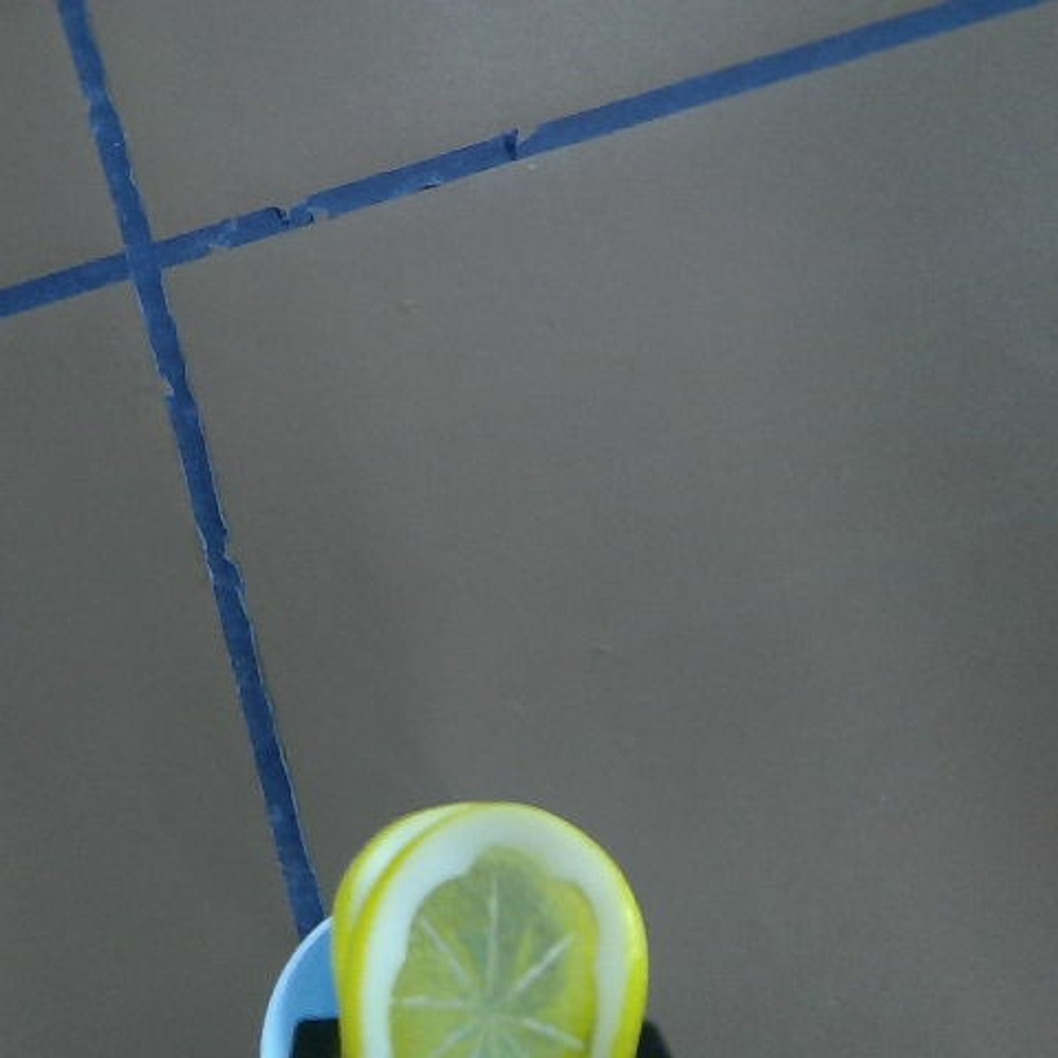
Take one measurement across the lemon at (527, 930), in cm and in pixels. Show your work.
True span ≈ 4.3 cm
Edges: (333, 930), (642, 930)
Span in the image = 642 - 333 = 309 px
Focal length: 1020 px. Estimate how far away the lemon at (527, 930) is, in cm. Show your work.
Distance from the camera = focal length * true span / span in the image = 1020 * 4.3 / 309 = 14.2 cm
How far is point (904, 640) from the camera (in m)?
0.309
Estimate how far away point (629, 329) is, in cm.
32.7
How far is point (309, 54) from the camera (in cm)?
34.6
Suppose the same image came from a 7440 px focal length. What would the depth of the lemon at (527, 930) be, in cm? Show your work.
Distance from the camera = focal length * true span / span in the image = 7440 * 4.3 / 309 = 103.5 cm
